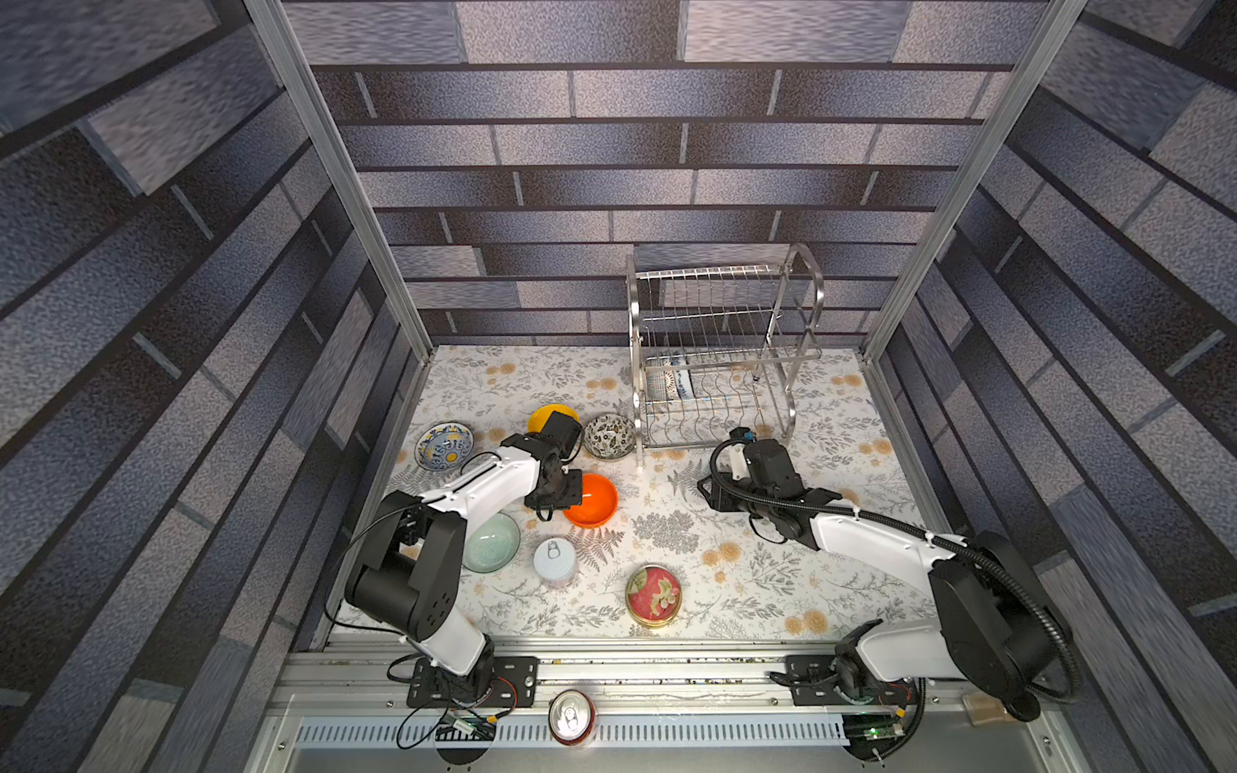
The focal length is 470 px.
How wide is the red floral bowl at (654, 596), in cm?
10.3
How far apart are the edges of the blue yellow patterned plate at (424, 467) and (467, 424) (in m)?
0.126
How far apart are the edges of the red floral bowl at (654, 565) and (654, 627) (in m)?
0.099
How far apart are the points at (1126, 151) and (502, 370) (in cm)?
116.7
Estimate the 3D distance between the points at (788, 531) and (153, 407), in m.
0.811
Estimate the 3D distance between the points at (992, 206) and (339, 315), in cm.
125.8
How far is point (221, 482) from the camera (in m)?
0.641
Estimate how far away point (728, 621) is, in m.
0.820
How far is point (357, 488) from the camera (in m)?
0.984
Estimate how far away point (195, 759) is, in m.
0.611
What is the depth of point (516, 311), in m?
1.184
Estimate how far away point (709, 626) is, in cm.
81.1
